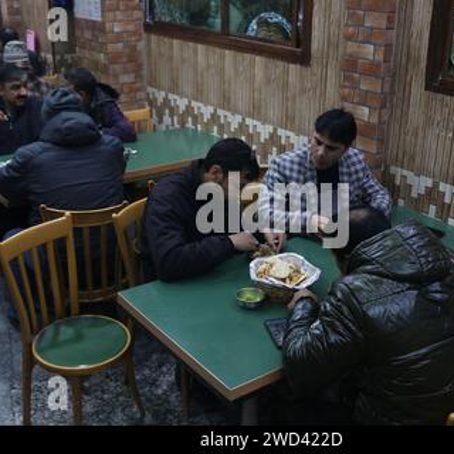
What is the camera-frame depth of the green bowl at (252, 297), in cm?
242.6
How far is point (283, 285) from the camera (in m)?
2.48
